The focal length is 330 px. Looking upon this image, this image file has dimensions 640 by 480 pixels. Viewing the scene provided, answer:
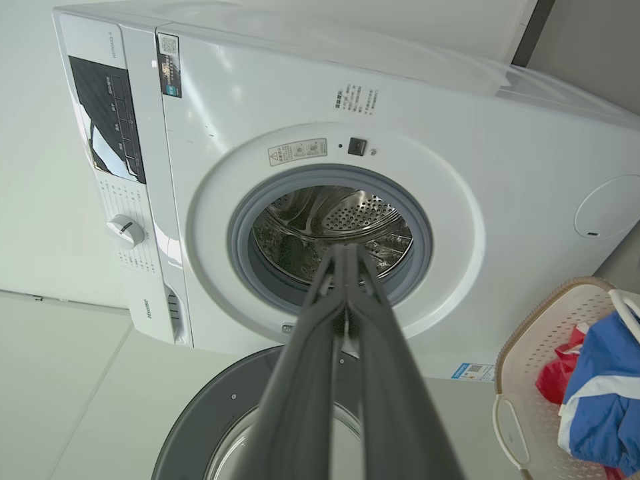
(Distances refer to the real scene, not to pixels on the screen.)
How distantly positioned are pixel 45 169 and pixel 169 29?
1118mm

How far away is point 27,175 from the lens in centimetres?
117.8

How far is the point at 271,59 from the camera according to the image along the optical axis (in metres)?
0.362

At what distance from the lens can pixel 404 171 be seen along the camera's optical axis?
455 mm

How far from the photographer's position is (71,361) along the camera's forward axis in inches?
55.26

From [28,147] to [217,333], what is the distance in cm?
99.3

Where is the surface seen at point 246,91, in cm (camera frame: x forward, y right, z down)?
(38.4, -8.5, -17.3)

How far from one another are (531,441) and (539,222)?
0.354 m

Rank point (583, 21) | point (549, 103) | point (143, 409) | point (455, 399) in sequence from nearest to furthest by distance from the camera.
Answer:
1. point (549, 103)
2. point (583, 21)
3. point (455, 399)
4. point (143, 409)

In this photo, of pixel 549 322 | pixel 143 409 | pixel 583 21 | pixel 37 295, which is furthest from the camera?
pixel 37 295

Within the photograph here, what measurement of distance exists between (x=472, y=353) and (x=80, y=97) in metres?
0.799

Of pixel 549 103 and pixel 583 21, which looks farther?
pixel 583 21

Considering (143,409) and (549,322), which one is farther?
(143,409)

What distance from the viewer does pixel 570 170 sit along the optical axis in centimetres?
42.0

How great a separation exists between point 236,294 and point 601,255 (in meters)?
0.640

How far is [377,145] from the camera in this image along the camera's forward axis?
1.419ft

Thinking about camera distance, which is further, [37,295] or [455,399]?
[37,295]

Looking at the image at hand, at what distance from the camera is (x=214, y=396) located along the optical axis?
596mm

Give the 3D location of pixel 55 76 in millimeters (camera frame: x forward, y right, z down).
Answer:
(951, -752, -466)

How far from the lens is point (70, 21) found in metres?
0.363

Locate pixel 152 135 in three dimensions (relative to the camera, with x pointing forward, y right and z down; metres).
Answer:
(0.432, -0.215, -0.134)

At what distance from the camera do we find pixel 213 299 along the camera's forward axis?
62.0 centimetres

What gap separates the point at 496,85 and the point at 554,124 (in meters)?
0.102
